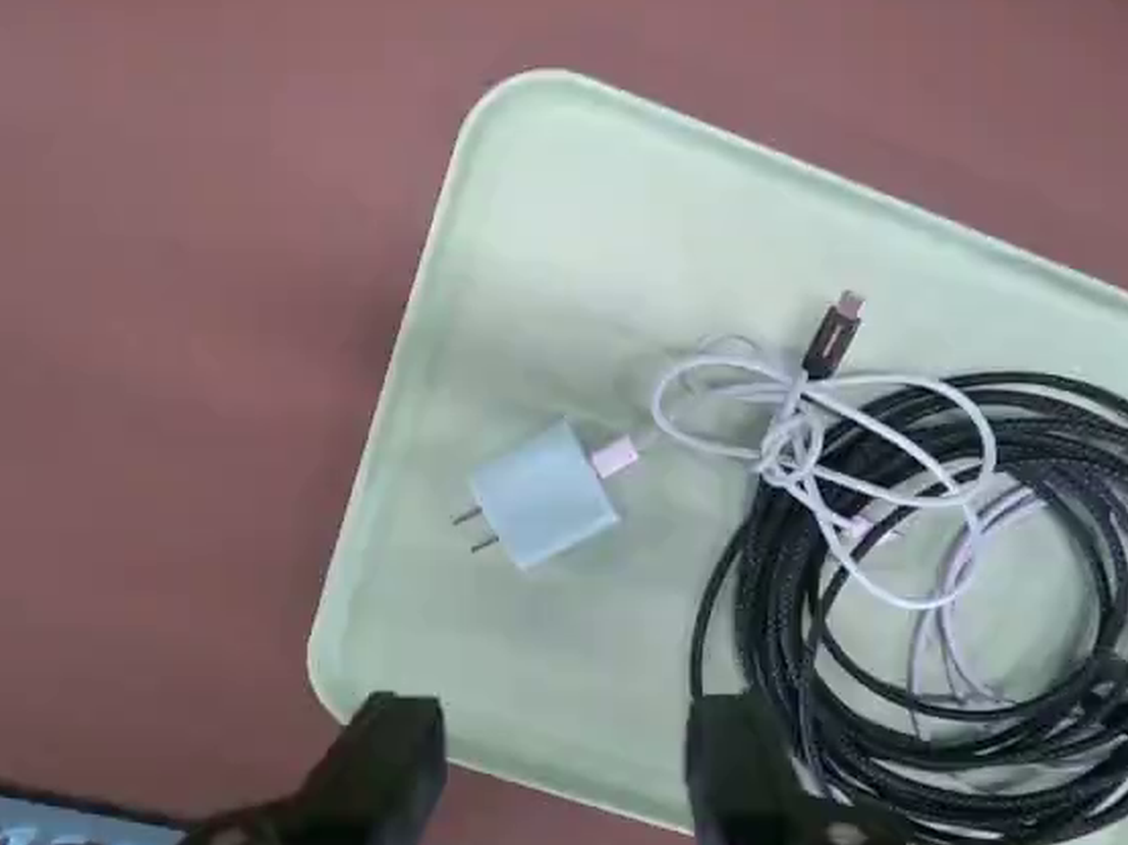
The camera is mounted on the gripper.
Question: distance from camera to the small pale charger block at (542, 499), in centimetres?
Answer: Roughly 31 cm from the viewpoint.

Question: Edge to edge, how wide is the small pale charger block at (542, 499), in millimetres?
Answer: I'd say 46 mm.

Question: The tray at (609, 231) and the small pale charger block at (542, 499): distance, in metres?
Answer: ~0.10 m

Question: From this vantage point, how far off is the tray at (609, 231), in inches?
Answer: Looks like 12 in.

